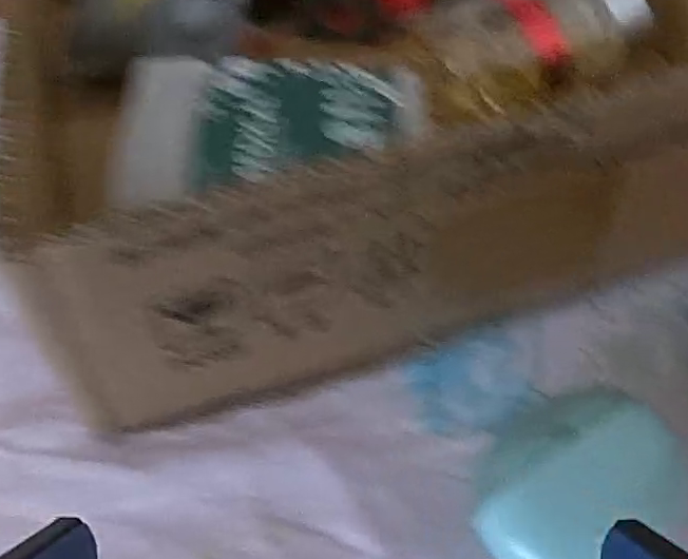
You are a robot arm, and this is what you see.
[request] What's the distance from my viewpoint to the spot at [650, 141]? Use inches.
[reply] 7.5 inches
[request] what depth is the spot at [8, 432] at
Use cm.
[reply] 20.7 centimeters
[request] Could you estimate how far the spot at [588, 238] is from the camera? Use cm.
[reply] 20.9 centimeters
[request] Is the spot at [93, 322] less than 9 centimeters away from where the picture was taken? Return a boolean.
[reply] False
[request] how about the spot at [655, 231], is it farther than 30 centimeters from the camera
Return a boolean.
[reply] False
